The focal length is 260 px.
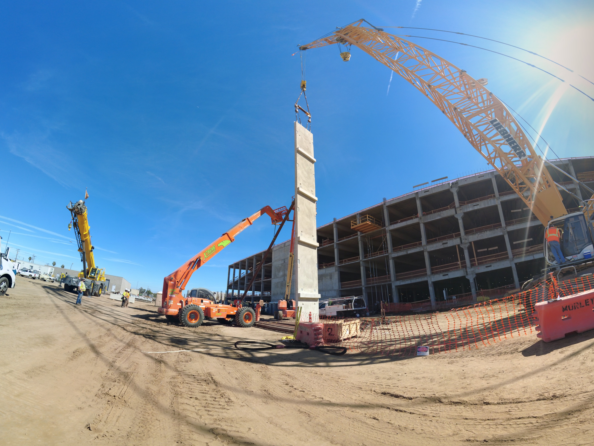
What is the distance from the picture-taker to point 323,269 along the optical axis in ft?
128

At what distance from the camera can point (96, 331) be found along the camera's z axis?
381 inches

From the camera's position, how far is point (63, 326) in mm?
9516

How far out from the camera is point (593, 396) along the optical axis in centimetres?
354

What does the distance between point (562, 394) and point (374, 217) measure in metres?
33.9

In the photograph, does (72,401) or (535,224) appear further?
(535,224)

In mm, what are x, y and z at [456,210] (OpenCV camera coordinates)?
(16366, -1206, 27054)

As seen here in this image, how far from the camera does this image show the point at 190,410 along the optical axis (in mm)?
3947

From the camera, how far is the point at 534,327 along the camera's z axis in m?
8.52

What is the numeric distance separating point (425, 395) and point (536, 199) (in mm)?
17289

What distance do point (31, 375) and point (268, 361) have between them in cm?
499

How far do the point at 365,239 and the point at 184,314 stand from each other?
27934 mm

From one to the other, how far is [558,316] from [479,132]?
14975mm

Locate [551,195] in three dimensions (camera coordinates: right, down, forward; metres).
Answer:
(14.81, -1.58, 15.37)

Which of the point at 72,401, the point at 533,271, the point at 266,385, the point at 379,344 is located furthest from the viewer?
the point at 533,271

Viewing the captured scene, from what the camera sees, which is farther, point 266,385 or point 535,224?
point 535,224

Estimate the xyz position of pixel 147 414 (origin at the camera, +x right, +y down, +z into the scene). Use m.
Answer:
(-2.14, 2.73, 3.78)

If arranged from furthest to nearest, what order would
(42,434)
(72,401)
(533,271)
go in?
(533,271)
(72,401)
(42,434)

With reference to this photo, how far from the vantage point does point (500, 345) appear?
750 cm

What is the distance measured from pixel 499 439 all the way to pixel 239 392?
3.90m

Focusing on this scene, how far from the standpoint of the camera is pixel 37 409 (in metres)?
3.51

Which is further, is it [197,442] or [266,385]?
[266,385]

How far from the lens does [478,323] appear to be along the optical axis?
12682mm
